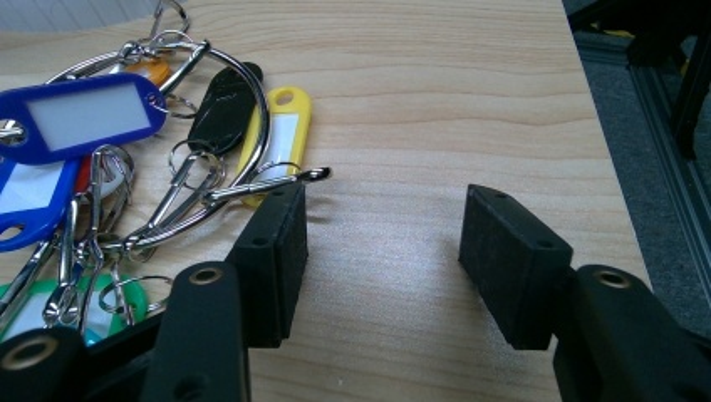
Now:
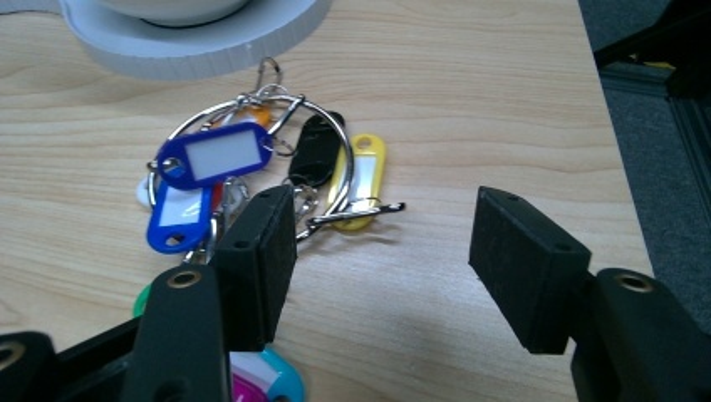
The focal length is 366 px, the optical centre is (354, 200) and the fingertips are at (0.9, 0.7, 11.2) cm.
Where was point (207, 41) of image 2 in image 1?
out of view
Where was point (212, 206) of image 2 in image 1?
[75, 185]
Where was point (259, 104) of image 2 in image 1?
[153, 55]
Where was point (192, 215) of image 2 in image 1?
[42, 197]
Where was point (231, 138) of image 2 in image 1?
[101, 95]
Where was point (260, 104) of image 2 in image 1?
[155, 55]
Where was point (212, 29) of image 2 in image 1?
out of view
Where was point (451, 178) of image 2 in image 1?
[395, 137]
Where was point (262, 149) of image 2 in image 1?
[151, 110]
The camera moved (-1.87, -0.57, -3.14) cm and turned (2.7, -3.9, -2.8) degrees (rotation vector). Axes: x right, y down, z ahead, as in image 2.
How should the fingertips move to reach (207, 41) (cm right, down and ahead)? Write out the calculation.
Match in image 1: out of view, so can't triangulate
Estimated depth ≈ 20.0 cm
Right of the camera = (x − centre x) × depth / focal length = (207 − 354) × 20.0 / 366 = -8.0 cm
Down from the camera = (y − centre y) × depth / focal length = (41 − 200) × 20.0 / 366 = -8.7 cm
From the fingertips = (right, down, depth) − fingertips = (-8.0, -8.7, 20.0) − (0.9, 0.7, 11.2) = (-8.9, -9.4, 8.8) cm
Would the fingertips close on that exact spot? no
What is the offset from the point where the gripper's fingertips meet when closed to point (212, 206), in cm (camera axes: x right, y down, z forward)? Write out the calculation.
Match in image 1: (75, 185)
Lens distortion: small
Without the rotation = (75, 185) rotated by (-2.7, 3.9, 2.8) degrees = (113, 190)
Parallax in x = 113 − 212 = -99 px
Pixels from centre = 113 − 354 = -241 px
Depth = (focal length × move right − pixels from centre × move ahead) / parallax = (366 × (-1.87) − (-241) × (-3.14)) / (-99) = (-684.42 − 756.74) / (-99) = -1441.16 / (-99) = 14.6 cm
Right of the camera = (x − centre x) × depth / focal length = (212 − 354) × 14.6 / 366 = -5.7 cm
Down from the camera = (y − centre y) × depth / focal length = (206 − 200) × 14.6 / 366 = 0.2 cm
From the fingertips = (right, down, depth) − fingertips = (-5.7, 0.2, 14.6) − (0.9, 0.7, 11.2) = (-6.6, -0.5, 3.4) cm
Would the fingertips close on that exact spot? no
